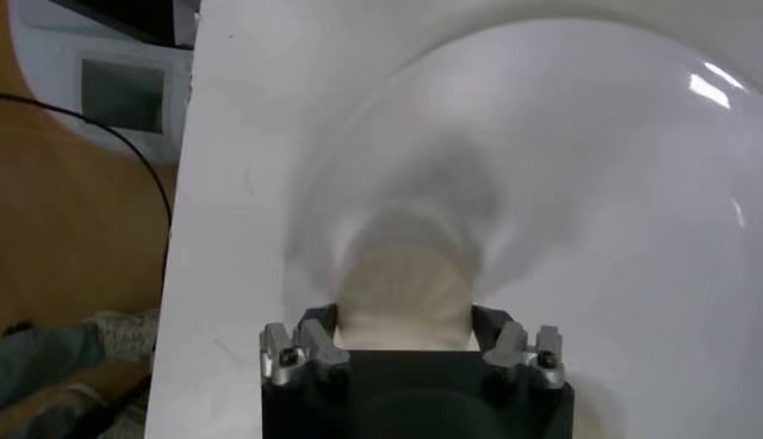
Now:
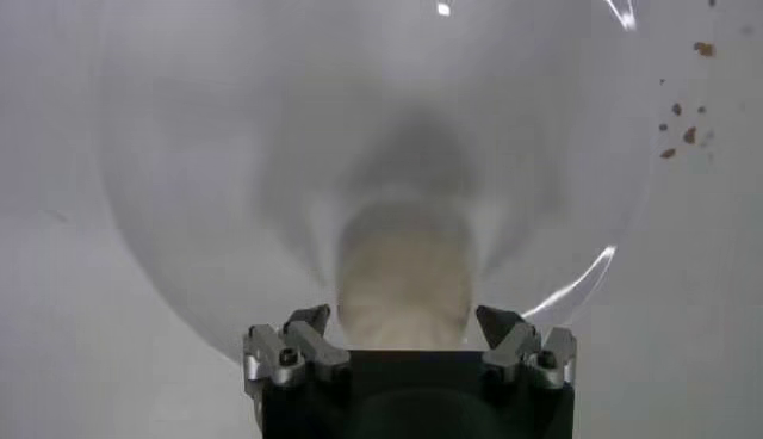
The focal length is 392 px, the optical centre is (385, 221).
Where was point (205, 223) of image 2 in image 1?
hidden
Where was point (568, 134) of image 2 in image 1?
[736, 320]
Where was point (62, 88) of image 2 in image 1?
[246, 232]
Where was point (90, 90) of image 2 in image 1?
[269, 235]
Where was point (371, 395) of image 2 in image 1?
on the gripper
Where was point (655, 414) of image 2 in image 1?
out of view
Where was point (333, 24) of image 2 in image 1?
[502, 196]
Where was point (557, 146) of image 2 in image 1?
[722, 331]
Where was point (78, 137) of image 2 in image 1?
[252, 276]
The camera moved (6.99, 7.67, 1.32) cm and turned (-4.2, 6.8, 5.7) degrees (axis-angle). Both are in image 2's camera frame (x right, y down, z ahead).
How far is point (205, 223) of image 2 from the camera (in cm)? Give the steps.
Match in image 1: hidden, so can't triangulate
Estimated depth ≈ 22.9 cm
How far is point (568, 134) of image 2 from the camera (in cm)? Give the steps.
Match in image 1: (736, 320)
Lens distortion: small
Corrected for the turn = (736, 320) rotated by (4.2, -6.8, -5.7) degrees = (662, 253)
Shift in y = 253 − 134 = 119 px
Pixels from centre = 253 − 221 = 32 px
Depth = (focal length × move down − pixels from centre × move ahead) ÷ shift = (392 × 7.67 − 32 × 1.32) ÷ 119 = (3006.64 − 42.24) ÷ 119 = 2964.4 ÷ 119 = 24.9 cm
